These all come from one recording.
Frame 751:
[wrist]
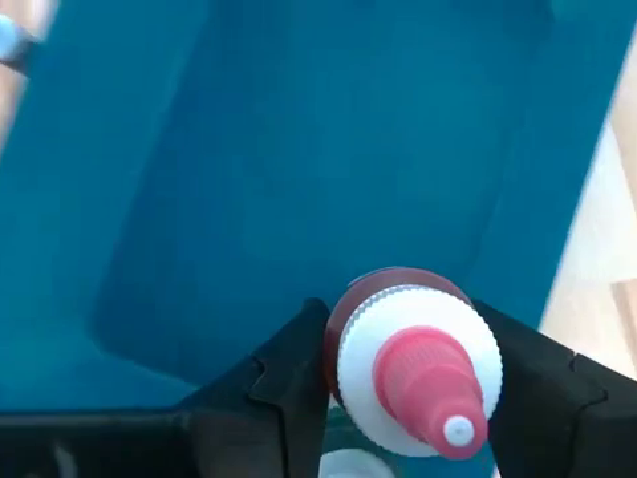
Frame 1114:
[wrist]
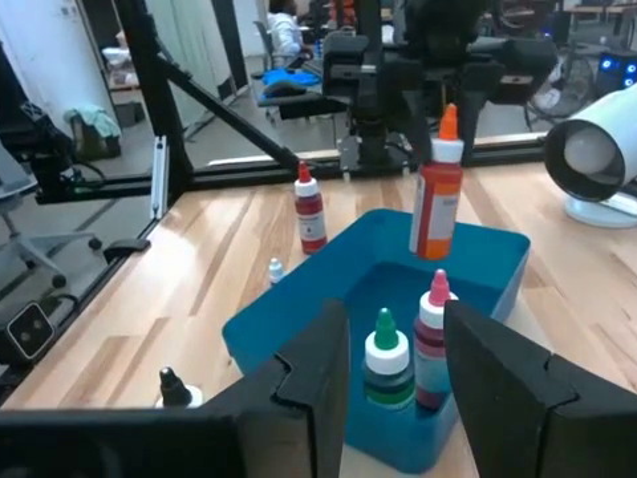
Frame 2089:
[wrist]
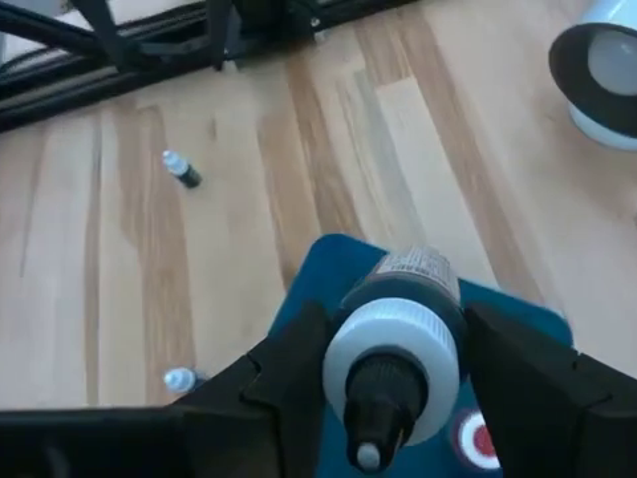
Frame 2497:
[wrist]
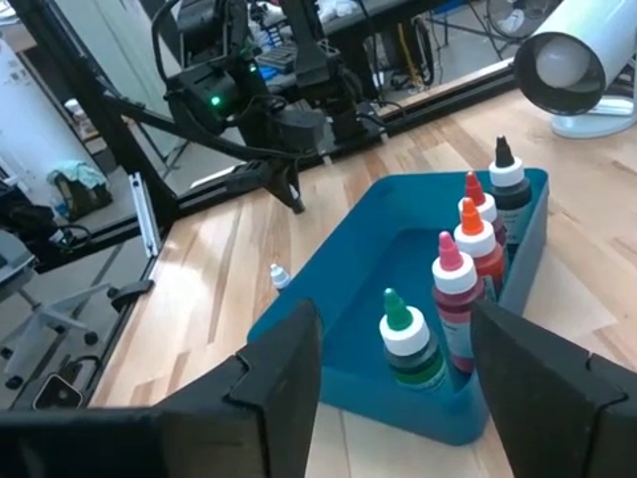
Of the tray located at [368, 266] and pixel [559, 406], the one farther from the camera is the tray located at [368, 266].
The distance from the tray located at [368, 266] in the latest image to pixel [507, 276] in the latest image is 7in.
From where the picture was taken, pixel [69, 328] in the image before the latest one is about 17in away.
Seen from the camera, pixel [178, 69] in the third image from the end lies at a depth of 29in.
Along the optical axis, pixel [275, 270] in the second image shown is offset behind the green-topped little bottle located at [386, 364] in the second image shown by 8in.
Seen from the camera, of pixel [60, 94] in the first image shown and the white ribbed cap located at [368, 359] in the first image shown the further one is pixel [60, 94] in the first image shown.
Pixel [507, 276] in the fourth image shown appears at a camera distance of 13in.
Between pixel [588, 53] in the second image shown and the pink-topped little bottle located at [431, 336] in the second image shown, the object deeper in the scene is pixel [588, 53] in the second image shown.
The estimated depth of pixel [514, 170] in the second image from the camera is 29in.
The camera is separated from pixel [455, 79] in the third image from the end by 13in.
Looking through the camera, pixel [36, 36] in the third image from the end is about 147in away.
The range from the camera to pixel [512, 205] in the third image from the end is 24in.
